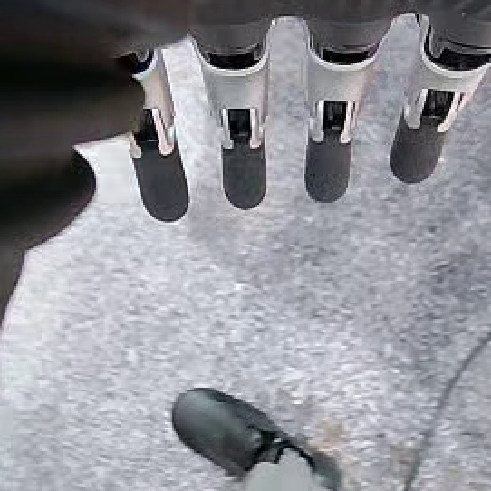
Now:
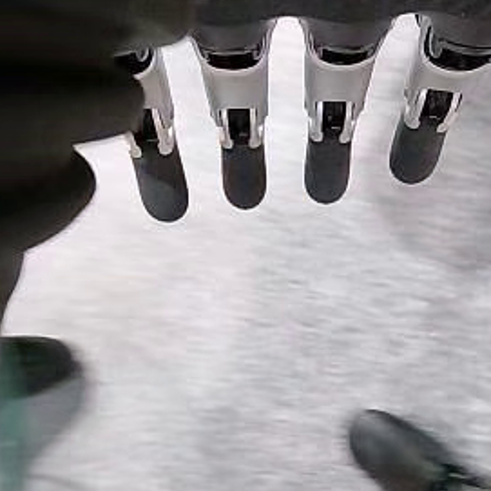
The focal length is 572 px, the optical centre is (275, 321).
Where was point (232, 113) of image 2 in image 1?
on the gripper
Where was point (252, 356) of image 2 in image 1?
[67, 345]
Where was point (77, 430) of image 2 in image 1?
out of view
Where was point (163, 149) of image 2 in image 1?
on the gripper
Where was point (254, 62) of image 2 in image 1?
on the gripper
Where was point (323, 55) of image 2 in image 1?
on the gripper
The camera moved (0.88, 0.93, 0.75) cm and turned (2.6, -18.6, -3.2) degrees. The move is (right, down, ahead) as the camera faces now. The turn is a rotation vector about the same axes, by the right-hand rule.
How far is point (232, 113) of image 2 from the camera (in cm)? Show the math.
In image 1: it moves with the camera, so can't triangulate
Estimated depth ~ 15.4 cm
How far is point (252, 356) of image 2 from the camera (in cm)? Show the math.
In image 1: (67, 345)
Lens distortion: small
Without the rotation = (67, 345) rotated by (-2.6, 18.6, 3.2) degrees = (259, 363)
Disparity in x = 259 - 252 = 7 px, too small to triangulate
Estimated depth ~ 65.8 cm
